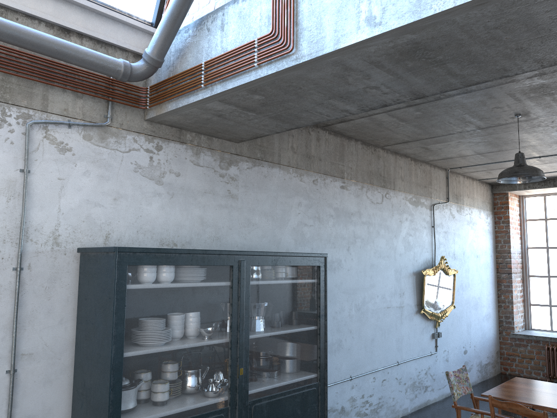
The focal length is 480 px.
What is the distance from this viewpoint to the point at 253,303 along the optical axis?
424 centimetres

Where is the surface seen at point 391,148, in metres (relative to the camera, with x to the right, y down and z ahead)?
(1.69, -0.89, 7.18)

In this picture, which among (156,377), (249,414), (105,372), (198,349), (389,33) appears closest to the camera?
(389,33)

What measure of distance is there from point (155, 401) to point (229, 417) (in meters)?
0.74

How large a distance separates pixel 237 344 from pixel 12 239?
74.9 inches

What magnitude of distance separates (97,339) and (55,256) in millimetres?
721

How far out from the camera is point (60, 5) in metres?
3.72

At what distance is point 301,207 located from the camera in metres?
5.67

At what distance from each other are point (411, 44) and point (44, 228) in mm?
2815

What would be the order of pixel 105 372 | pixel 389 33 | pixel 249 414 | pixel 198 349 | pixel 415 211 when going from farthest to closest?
pixel 415 211 → pixel 249 414 → pixel 198 349 → pixel 105 372 → pixel 389 33

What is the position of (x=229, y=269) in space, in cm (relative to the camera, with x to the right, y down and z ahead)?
(-42, 51, 407)

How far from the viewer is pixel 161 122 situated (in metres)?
4.27

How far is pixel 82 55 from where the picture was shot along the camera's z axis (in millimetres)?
3544

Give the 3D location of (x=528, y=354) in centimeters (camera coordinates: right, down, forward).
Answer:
(494, 287, 953)

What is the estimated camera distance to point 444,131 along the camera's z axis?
20.5 feet

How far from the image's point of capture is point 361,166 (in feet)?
21.9

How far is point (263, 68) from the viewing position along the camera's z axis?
3209 mm

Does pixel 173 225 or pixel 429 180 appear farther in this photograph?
pixel 429 180

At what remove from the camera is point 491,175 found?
9.25 meters

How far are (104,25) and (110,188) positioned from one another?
4.41 ft

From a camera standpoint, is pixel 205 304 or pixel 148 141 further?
pixel 148 141

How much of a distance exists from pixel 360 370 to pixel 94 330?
13.0ft

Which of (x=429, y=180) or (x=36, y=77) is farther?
(x=429, y=180)
